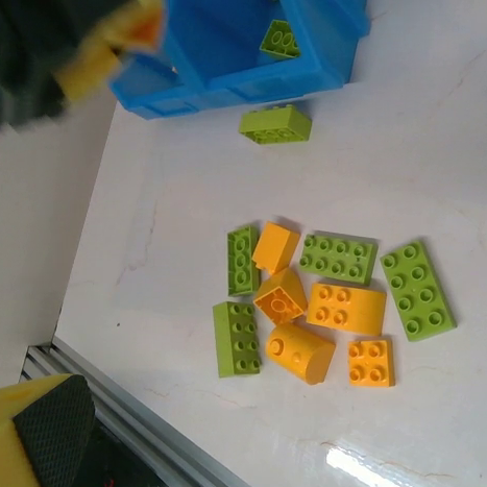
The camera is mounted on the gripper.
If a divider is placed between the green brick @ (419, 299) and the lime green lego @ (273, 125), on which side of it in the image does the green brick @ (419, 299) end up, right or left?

Right.

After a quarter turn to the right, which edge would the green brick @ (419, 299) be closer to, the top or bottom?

Bottom.

